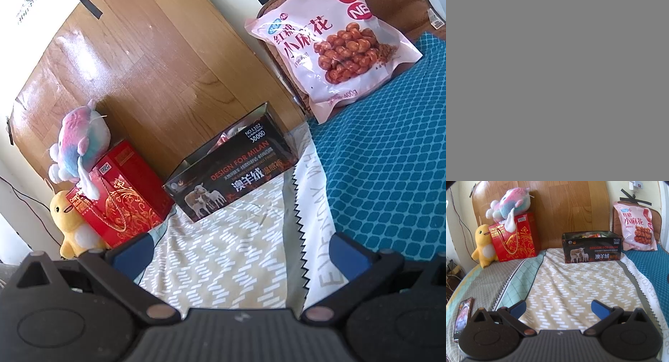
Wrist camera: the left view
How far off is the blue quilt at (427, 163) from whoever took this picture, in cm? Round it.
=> about 18 centimeters
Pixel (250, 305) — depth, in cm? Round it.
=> about 21 centimeters
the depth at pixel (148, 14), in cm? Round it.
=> about 46 centimeters
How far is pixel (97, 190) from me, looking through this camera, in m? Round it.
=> about 0.51 meters
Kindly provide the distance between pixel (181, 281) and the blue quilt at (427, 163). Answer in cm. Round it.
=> about 30 centimeters
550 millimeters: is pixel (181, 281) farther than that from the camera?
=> nope
